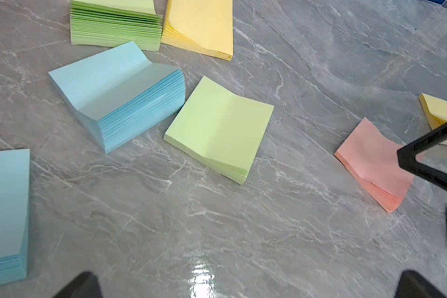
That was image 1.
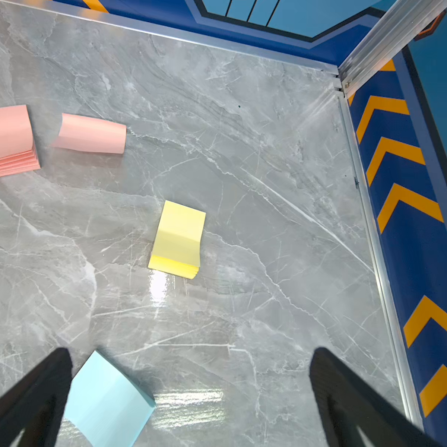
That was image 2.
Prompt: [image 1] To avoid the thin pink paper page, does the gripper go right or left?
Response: Left

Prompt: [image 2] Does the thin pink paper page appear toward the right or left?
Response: Left

